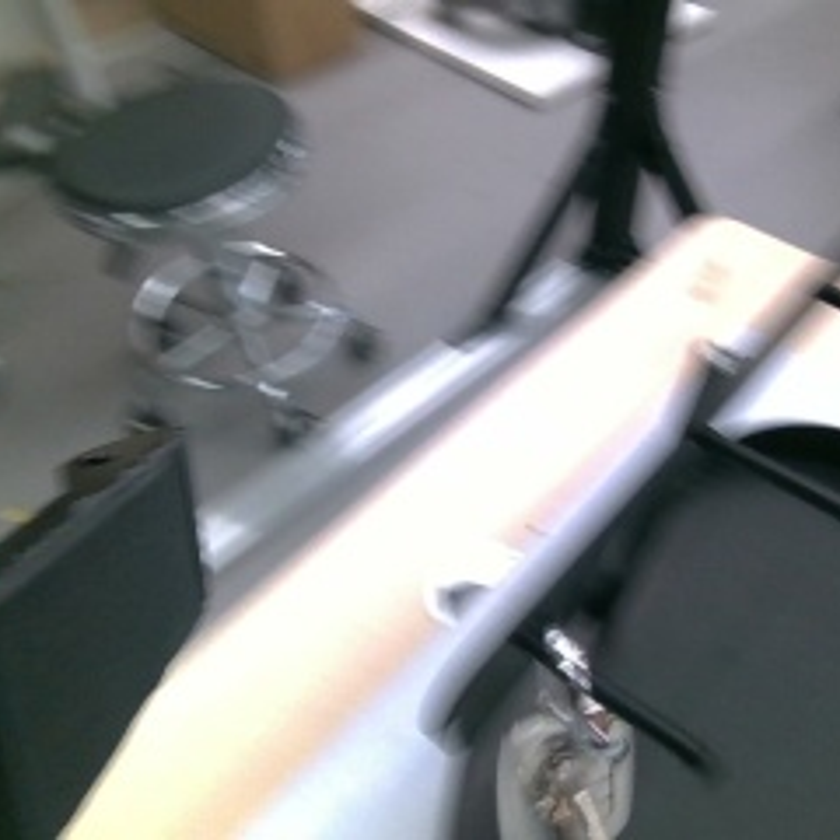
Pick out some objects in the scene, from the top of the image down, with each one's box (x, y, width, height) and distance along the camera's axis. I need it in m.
- black metal stand: [476, 0, 224, 332], 1.239 m
- black round stool: [49, 80, 329, 361], 0.906 m
- black cable: [511, 626, 213, 154], 0.135 m

